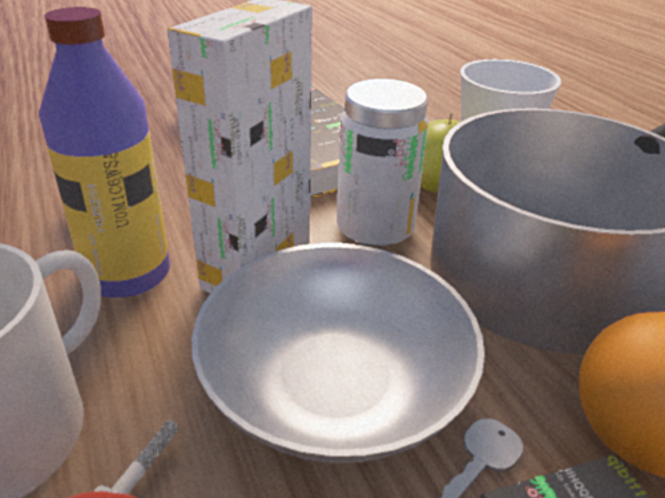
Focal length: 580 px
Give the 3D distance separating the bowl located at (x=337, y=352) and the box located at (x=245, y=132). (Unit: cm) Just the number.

14.5

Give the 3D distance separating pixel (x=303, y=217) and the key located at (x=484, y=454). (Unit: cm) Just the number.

20.6

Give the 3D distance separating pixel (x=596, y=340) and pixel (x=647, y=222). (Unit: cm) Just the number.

17.4

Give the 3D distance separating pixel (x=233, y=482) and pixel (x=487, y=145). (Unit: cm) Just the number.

30.8

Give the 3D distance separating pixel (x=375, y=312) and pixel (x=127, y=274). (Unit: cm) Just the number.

16.9

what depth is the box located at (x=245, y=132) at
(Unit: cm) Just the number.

33.3

